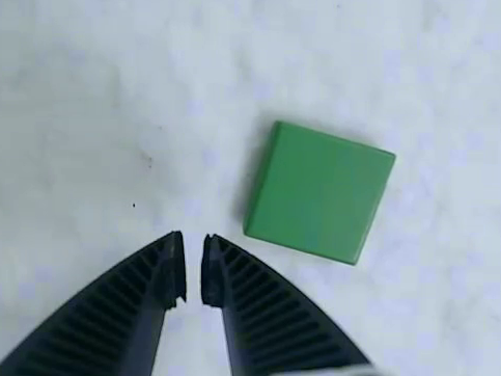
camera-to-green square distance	13.8 cm.
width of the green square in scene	3.7 cm.
